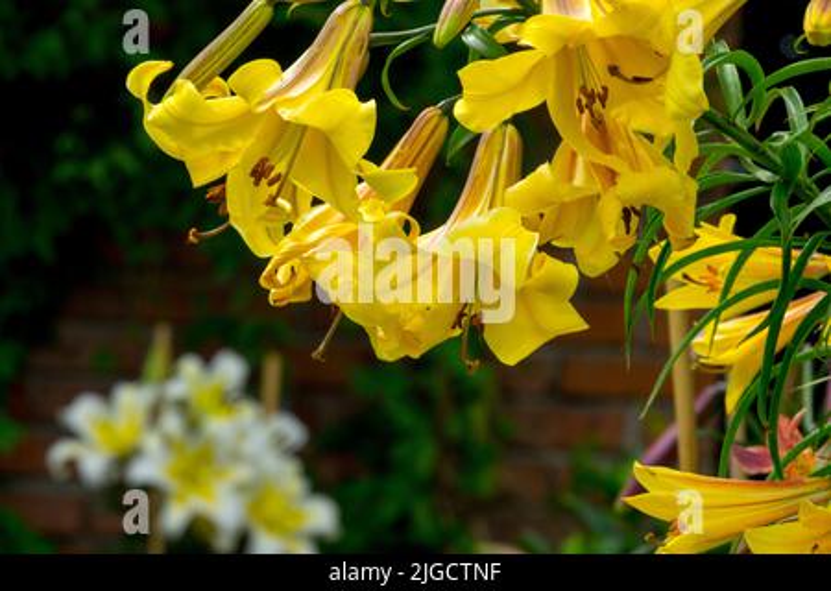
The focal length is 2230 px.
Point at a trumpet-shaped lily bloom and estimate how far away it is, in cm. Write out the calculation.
Location: (464, 272)
Edges: (353, 320), (538, 241)
Span in the image = √((538 - 353)² + (320 - 241)²) = 201 px
Actual span ≈ 12.0 cm
Distance from the camera = focal length · actual span / span in the image = 2230 · 12.0 / 201 = 133.1 cm
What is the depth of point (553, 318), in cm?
134.4
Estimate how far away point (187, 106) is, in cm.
128.9
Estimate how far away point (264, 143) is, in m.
1.341
